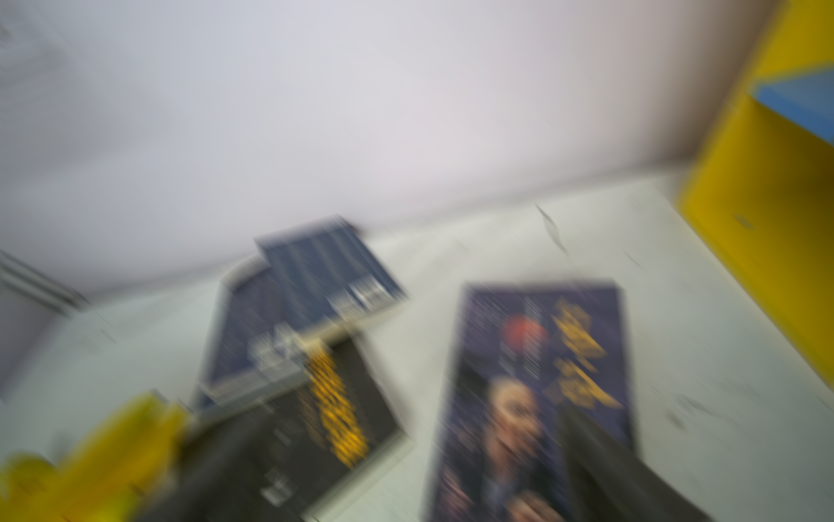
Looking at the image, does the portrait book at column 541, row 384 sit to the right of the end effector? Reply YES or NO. YES.
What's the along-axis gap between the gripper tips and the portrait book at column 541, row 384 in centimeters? 12.0 centimeters.
